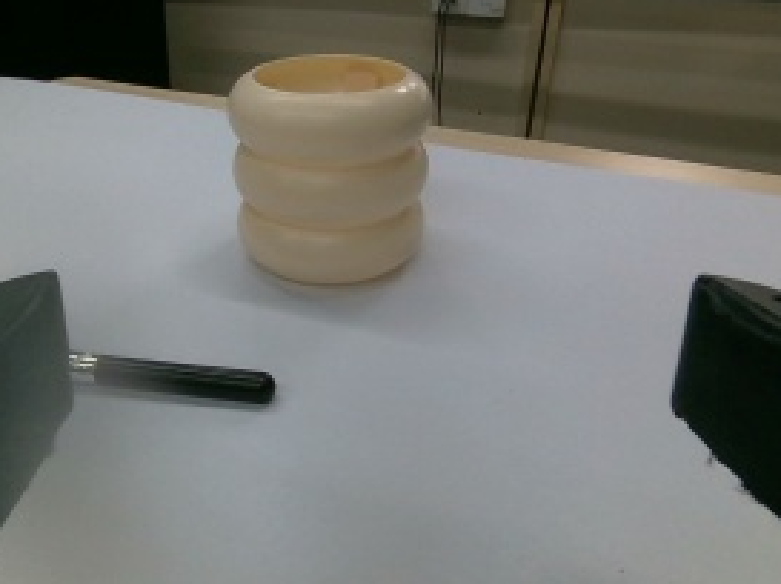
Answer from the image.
Any idea how wide the cream ribbed holder is?
Options: 10 centimetres | 5 centimetres
10 centimetres
Give me the depth of the cream ribbed holder.
Options: 27 centimetres | 15 centimetres | 51 centimetres
27 centimetres
